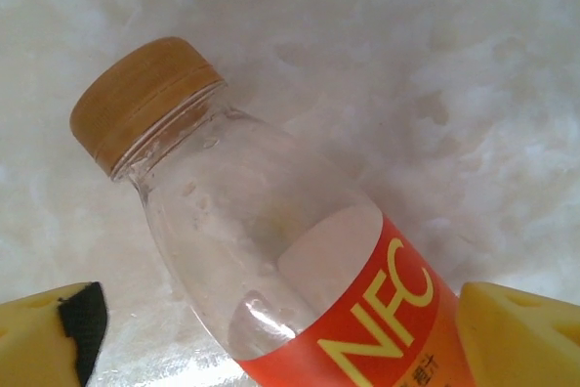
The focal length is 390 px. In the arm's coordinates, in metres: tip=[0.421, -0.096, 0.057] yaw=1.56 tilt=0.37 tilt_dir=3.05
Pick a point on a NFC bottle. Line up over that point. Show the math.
NFC bottle: pixel (261, 240)
Going straight down, the gripper lands at: (282, 301)
Gap right in the picture ≈ -0.005 m
Gap up in the picture ≈ 0.016 m
Picture right, in the arm's axes = (cos(yaw), sin(yaw)) = (cos(1.56), sin(1.56)) = (0.011, 1.000)
Picture up, in the arm's axes = (-sin(yaw), cos(yaw)) = (-1.000, 0.011)
Move = gap right × picture right + gap up × picture up = -0.005 × (0.011, 1.000) + 0.016 × (-1.000, 0.011) = (-0.016, -0.005) m
Goal = tip + move = (0.421, -0.096) + (-0.016, -0.005) = (0.405, -0.101) m
Length of the move = √((-0.016)² + (-0.005)²) = 0.017 m
Lined up before the move (within 0.02 m)? 0.017 < 0.02, so yes
